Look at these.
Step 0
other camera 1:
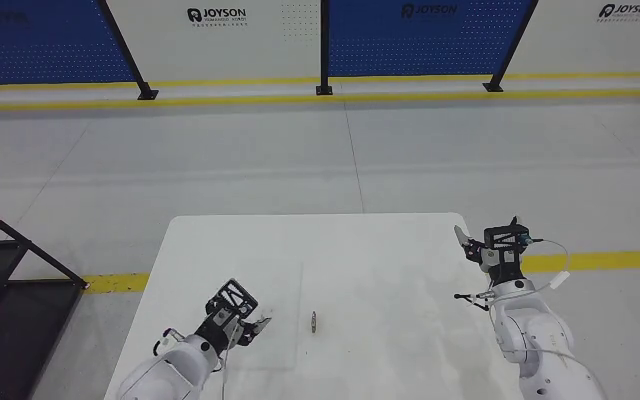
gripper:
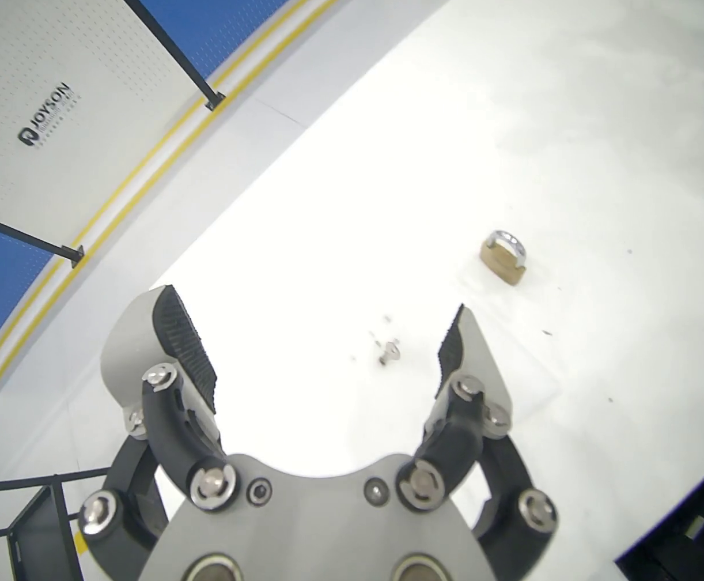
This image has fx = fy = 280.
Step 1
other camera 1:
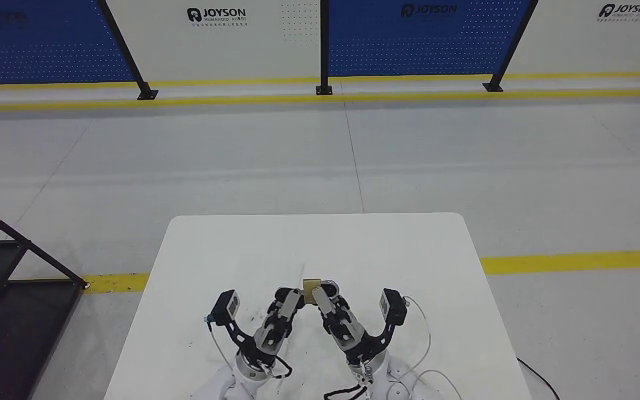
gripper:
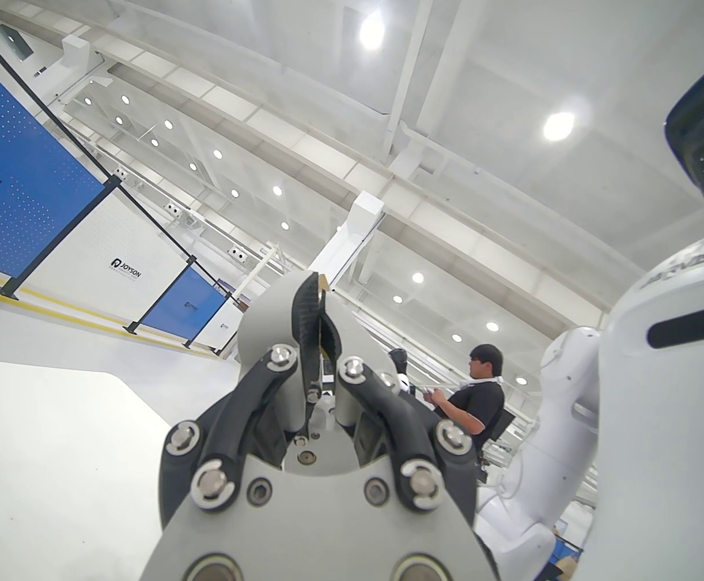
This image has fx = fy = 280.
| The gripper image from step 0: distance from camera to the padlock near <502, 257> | 26.5 cm. |
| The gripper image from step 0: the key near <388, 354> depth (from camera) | 29.6 cm. |
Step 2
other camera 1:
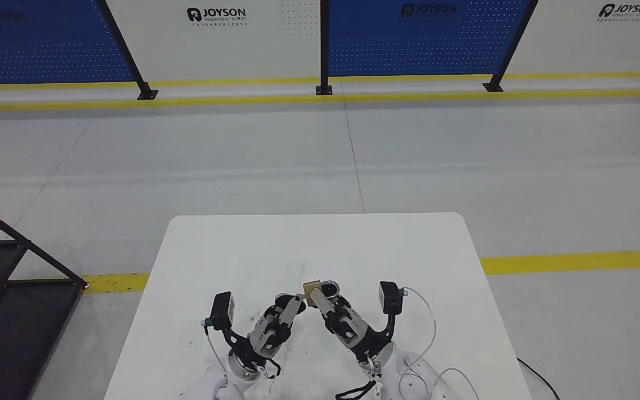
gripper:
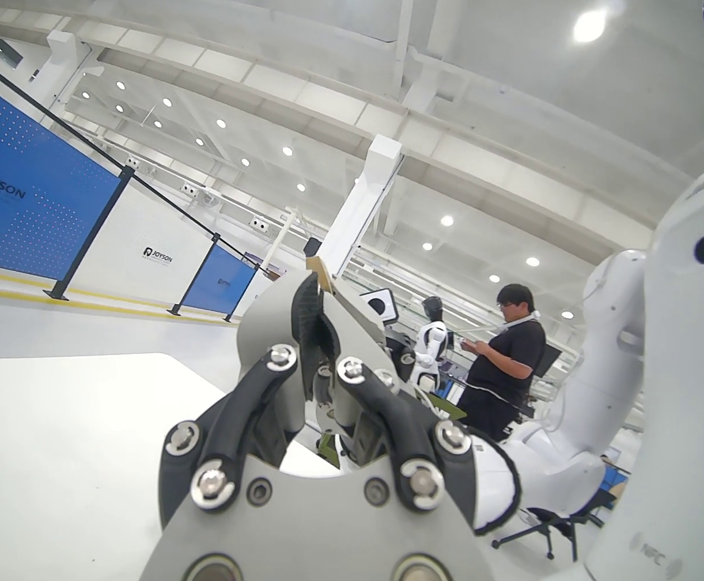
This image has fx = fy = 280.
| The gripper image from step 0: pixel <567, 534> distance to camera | 20.8 cm. |
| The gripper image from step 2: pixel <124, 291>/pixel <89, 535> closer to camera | Pixel <89, 535>. |
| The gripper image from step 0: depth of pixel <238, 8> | 151.6 cm. |
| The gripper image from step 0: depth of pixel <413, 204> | 34.9 cm. |
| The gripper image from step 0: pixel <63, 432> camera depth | 129.1 cm. |
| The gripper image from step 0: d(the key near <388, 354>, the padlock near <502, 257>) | 14.4 cm. |
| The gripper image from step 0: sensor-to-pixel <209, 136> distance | 161.7 cm. |
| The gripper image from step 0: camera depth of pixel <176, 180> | 159.1 cm. |
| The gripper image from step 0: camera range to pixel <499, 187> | 32.4 cm. |
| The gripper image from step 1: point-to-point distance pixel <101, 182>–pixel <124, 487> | 244.8 cm. |
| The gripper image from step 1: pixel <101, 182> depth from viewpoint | 185.7 cm. |
